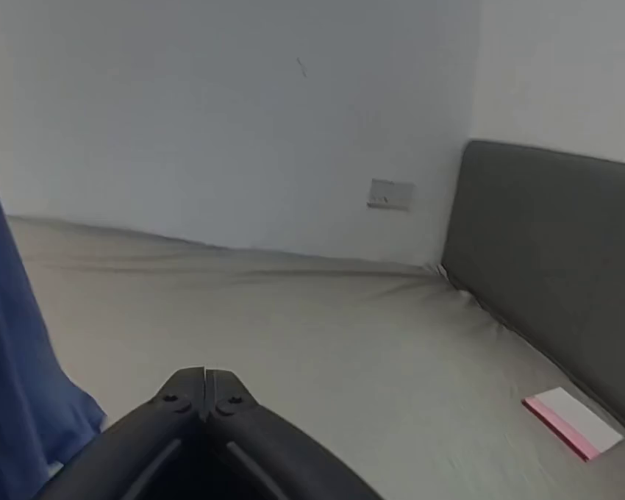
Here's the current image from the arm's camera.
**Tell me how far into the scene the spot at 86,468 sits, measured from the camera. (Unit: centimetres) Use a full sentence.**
The spot at 86,468 has a depth from the camera of 6.5 centimetres.

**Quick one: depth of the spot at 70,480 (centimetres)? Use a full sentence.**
The estimated depth of the spot at 70,480 from the camera is 6.0 centimetres.

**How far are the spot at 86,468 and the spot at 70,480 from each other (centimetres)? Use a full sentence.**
The straight-line distance between the spot at 86,468 and the spot at 70,480 is 0.5 centimetres.

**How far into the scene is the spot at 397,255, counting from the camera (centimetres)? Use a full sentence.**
Seen from the camera, the spot at 397,255 lies at a depth of 160.4 centimetres.

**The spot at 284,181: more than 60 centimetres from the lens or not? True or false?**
true

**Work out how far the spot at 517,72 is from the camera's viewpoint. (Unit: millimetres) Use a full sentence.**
The spot at 517,72 appears at a camera distance of 1260 millimetres.

